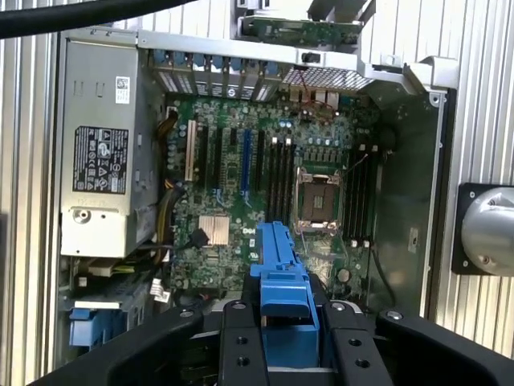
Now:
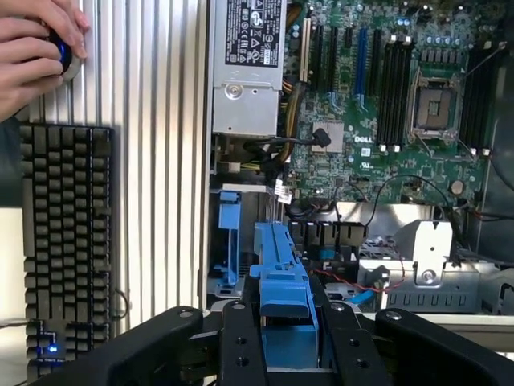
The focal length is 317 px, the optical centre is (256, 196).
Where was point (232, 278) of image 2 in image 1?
out of view
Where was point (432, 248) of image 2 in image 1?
hidden
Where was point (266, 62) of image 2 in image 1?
[113, 189]
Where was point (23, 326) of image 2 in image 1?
out of view
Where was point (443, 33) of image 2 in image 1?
[325, 133]
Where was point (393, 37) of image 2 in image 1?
[274, 139]
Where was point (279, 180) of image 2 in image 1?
[156, 279]
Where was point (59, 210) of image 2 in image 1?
out of view
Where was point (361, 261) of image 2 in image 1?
hidden
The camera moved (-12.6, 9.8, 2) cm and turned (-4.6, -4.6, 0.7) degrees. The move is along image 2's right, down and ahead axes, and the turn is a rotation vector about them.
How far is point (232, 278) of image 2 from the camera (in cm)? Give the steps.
Match in image 1: out of view, so can't triangulate
Depth ~ 36.2 cm
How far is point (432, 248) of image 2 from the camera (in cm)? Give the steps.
Match in image 1: hidden, so can't triangulate
Depth ~ 40.8 cm
